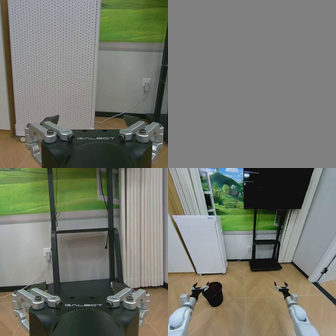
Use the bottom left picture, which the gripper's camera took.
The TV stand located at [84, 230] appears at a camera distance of 3.5 feet.
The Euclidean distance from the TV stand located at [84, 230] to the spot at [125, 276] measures 1.9 feet.
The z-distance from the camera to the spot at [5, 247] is 4.2 feet.
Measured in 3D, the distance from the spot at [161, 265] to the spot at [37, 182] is 4.5 feet.
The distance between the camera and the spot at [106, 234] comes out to 4.5 feet.
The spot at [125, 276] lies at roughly 4.2 feet from the camera.
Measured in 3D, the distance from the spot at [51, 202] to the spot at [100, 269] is 2.6 feet.
